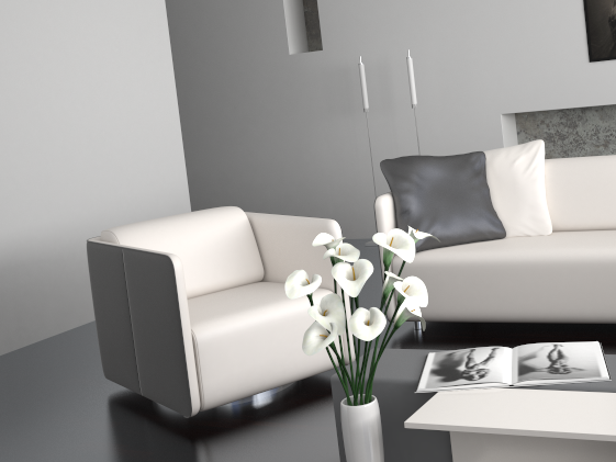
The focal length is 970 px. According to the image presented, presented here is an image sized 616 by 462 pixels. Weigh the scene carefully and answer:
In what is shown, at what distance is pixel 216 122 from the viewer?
8062 mm

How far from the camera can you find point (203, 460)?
11.1ft

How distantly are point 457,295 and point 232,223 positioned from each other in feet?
3.53

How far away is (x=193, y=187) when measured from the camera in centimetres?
832

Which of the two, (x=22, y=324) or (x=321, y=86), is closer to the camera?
(x=22, y=324)

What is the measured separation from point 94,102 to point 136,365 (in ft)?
7.54

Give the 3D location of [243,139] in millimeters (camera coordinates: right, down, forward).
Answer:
(-528, -750, 7955)

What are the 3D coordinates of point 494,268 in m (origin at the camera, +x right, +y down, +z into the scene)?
(0.83, 0.17, 4.30)

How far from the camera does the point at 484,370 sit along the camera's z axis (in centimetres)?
284

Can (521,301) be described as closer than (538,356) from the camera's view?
No

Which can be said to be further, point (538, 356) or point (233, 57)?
point (233, 57)

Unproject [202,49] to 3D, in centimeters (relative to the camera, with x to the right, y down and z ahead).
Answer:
(-87, -150, 801)

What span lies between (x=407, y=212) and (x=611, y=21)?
255 cm

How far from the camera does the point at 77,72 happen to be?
5705mm

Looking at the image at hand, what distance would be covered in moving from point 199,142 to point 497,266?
4373 millimetres

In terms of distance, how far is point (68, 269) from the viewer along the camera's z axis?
18.5 ft

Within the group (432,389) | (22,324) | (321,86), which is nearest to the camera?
(432,389)

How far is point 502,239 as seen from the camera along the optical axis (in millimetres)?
4629

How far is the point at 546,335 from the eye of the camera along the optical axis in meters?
4.28

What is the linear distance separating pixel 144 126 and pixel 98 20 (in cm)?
73

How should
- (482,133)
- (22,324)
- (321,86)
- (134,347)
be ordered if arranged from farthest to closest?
(321,86)
(482,133)
(22,324)
(134,347)

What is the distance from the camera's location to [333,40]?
24.0ft

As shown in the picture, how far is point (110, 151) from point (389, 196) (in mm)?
2082
